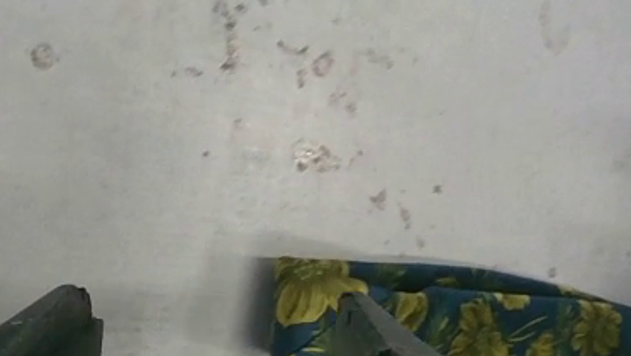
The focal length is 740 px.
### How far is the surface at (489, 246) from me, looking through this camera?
12.8in

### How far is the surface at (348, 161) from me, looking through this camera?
10.6in

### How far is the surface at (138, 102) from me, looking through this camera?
8.4in

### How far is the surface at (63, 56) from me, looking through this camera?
7.8in

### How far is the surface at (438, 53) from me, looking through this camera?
11.8in

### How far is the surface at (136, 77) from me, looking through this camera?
8.4in

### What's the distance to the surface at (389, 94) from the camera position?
11.1in

